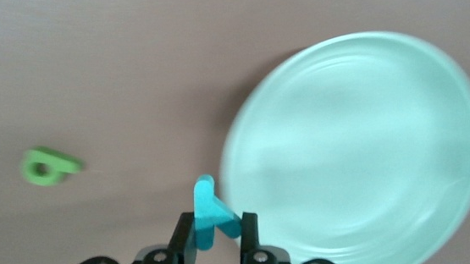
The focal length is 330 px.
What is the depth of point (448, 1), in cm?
24.6
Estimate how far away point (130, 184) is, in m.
0.238
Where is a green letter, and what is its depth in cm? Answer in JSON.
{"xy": [47, 167], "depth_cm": 22.7}
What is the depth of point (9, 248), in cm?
23.4
